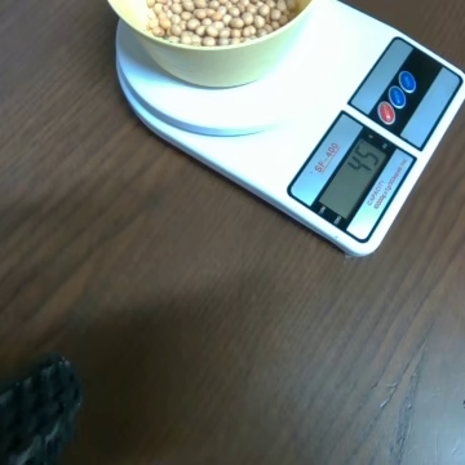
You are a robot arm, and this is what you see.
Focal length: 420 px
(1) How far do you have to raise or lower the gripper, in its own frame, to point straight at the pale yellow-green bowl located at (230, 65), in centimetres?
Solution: up 5.5
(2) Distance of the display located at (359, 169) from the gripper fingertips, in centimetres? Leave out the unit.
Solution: 17.9
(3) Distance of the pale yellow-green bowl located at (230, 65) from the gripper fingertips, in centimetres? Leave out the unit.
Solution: 17.1
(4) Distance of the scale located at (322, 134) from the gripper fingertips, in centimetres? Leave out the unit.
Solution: 18.7
